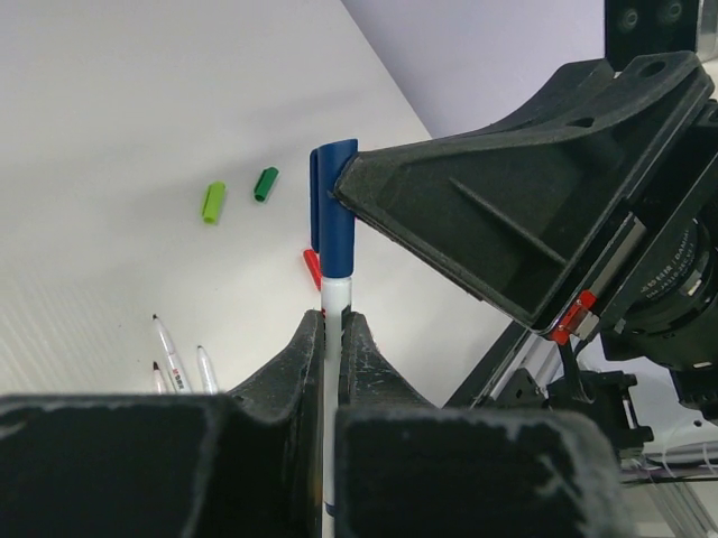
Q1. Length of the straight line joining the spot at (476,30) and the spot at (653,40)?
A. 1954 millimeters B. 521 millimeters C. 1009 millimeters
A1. B

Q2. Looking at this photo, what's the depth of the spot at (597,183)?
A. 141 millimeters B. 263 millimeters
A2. A

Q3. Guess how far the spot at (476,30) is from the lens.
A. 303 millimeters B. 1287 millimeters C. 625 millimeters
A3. C

